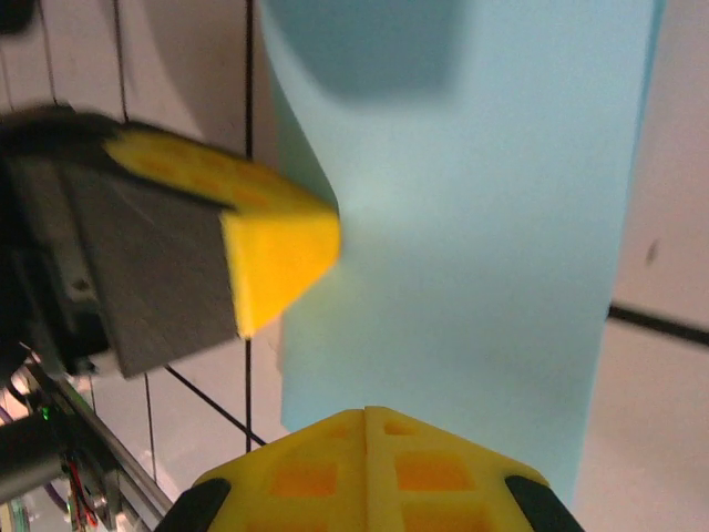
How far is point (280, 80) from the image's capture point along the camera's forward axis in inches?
5.41

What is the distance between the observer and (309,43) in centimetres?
12.7

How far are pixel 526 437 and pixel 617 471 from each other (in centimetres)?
2.0

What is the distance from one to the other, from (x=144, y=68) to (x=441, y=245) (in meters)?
0.162

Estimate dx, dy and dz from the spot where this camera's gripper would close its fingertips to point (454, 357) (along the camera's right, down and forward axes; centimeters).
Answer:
(2.4, -1.2, 2.2)

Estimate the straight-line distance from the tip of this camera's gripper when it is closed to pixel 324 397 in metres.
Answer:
0.063

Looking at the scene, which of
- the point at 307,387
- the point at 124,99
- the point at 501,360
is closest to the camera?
the point at 501,360

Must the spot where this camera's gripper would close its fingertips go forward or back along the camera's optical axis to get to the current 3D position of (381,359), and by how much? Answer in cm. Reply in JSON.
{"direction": "forward", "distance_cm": 3.9}

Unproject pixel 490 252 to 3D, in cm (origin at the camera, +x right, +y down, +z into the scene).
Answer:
(3.2, -0.4, 10.3)

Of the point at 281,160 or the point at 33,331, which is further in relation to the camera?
the point at 281,160

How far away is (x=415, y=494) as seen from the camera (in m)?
0.059

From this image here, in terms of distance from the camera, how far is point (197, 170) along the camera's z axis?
0.114m

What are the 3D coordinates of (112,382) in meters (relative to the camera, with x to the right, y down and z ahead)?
(-0.168, 0.078, 0.303)

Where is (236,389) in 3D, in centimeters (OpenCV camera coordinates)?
(-5.2, 5.2, 19.2)

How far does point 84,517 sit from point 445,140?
1.397ft

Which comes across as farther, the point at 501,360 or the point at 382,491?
the point at 501,360

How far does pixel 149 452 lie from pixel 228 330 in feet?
0.727

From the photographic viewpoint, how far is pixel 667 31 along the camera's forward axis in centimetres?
7.4

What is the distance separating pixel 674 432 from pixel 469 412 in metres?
0.045

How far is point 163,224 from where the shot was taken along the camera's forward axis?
97 millimetres

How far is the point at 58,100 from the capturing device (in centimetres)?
26.6

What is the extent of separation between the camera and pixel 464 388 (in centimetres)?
11.5

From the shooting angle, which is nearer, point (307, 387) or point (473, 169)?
point (473, 169)

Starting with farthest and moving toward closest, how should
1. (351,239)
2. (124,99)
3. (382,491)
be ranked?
(124,99), (351,239), (382,491)

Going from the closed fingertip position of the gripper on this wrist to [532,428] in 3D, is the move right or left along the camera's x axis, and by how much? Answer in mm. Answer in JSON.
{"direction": "right", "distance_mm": 41}

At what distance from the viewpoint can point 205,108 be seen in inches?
6.56
